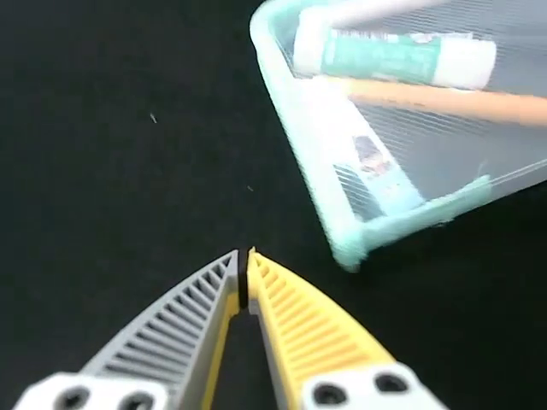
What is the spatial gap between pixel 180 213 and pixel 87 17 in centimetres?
15.8

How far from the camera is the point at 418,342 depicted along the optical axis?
15.2 centimetres

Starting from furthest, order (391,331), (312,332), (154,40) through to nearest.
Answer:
(154,40), (391,331), (312,332)

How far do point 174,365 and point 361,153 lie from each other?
5.33 inches

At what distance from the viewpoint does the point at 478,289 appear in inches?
6.19

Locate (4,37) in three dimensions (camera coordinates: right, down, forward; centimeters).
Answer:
(-17.7, -11.0, 25.2)

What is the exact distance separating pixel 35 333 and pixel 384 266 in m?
0.16

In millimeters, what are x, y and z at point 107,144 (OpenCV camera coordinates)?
(-88, -32, 205)

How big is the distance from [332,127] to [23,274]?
6.51 inches

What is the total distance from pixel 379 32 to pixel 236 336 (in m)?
0.17

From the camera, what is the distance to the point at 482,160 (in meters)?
0.18

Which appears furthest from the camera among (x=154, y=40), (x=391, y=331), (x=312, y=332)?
(x=154, y=40)

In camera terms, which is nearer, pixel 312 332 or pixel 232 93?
pixel 312 332

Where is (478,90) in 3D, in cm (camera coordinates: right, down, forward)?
(10.2, -5.7, 19.2)

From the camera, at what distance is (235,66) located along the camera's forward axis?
216 millimetres

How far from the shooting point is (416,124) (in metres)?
0.19

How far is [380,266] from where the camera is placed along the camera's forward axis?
0.17 metres

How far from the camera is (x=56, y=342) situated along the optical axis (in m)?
0.17

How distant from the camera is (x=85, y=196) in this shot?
194mm

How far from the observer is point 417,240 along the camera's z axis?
16.8cm

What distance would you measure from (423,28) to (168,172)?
0.515 ft

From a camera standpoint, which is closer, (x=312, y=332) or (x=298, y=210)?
(x=312, y=332)

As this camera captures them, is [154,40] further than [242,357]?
Yes
